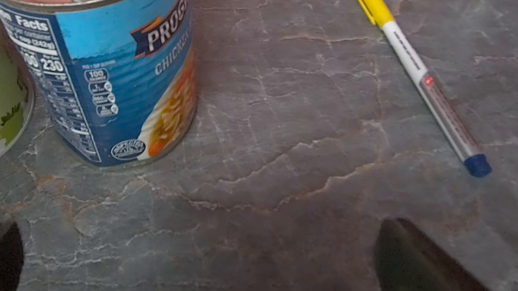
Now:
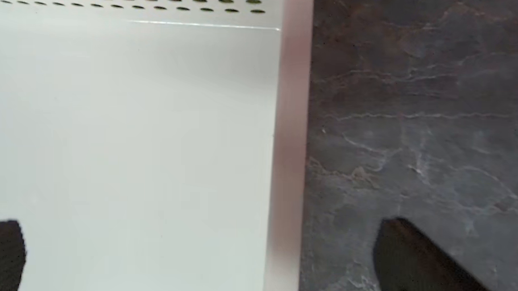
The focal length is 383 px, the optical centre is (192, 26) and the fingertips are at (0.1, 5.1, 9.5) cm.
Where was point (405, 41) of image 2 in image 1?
[80, 217]
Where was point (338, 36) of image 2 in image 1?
[15, 211]
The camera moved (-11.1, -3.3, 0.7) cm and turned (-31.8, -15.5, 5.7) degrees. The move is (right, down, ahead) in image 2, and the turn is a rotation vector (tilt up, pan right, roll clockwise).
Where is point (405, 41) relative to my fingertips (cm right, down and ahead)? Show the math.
In image 1: (80, 217)
Lens distortion: small
Corrected for the turn = (80, 217) rotated by (31.8, 15.5, -5.7) degrees = (201, -9)
Disparity in x = 201 - 405 = -204 px
Pixels from centre = 201 - 192 = 9 px
Depth = (focal length * move right - pixels from centre * move ahead) / disparity = (383 * (-11.1) - 9 * 0.7) / (-204) = (-4251.3 - 6.3) / (-204) = -4257.6 / (-204) = 20.9 cm
Right of the camera = (x - centre x) * depth / focal length = (405 - 192) * 20.9 / 383 = 11.6 cm
Down from the camera = (y - centre y) * depth / focal length = (41 - 26) * 20.9 / 383 = 0.8 cm
From the fingertips = (right, down, depth) - fingertips = (11.6, 0.8, 20.9) - (0.1, 5.1, 9.5) = (11.5, -4.3, 11.4) cm
Between the fingers? no
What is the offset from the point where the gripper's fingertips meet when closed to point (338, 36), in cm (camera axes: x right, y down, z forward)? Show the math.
In image 1: (15, 211)
Lens distortion: small
Corrected for the turn = (15, 211) rotated by (31.8, 15.5, -5.7) degrees = (148, -11)
Disparity in x = 148 - 338 = -190 px
Pixels from centre = 148 - 192 = -44 px
Depth = (focal length * move right - pixels from centre * move ahead) / disparity = (383 * (-11.1) - (-44) * 0.7) / (-190) = (-4251.3 - (-30.8)) / (-190) = -4220.5 / (-190) = 22.2 cm
Right of the camera = (x - centre x) * depth / focal length = (338 - 192) * 22.2 / 383 = 8.5 cm
Down from the camera = (y - centre y) * depth / focal length = (36 - 26) * 22.2 / 383 = 0.6 cm
From the fingertips = (right, down, depth) - fingertips = (8.5, 0.6, 22.2) - (0.1, 5.1, 9.5) = (8.4, -4.5, 12.7) cm
Between the fingers? no
